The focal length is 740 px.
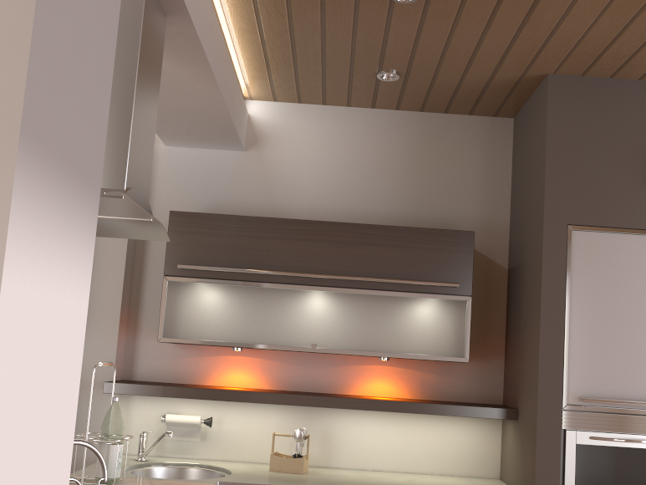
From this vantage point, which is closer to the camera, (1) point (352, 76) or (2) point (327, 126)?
(1) point (352, 76)

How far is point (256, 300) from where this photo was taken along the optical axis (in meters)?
3.34

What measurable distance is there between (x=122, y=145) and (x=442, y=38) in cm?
148

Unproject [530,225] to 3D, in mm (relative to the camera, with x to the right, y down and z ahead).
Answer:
(928, -76, 3301)

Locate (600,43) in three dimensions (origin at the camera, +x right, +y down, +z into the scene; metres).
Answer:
(1.07, -0.77, 2.87)

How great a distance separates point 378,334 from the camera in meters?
3.31

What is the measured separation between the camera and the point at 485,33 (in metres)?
2.85

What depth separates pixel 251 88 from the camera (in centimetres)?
364

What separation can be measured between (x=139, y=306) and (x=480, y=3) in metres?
2.12

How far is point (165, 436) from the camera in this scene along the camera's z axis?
3.30 meters

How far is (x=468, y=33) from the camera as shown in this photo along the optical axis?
2864mm

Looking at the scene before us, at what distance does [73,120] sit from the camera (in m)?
1.36

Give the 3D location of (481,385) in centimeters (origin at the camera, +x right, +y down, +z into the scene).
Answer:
(77, 69, 357)

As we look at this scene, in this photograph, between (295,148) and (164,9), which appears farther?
(295,148)

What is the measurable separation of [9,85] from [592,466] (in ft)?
8.64

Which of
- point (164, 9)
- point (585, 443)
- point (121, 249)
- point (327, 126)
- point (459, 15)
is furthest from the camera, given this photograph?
point (327, 126)

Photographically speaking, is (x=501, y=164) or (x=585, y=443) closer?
(x=585, y=443)

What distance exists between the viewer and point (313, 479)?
3.17 m

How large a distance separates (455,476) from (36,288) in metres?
2.74

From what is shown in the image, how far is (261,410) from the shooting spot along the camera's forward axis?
3.57 metres

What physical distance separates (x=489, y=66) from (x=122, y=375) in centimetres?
222

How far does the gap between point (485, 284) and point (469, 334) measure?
0.43m

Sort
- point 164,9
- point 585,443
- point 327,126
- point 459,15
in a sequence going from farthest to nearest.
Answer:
point 327,126
point 585,443
point 459,15
point 164,9
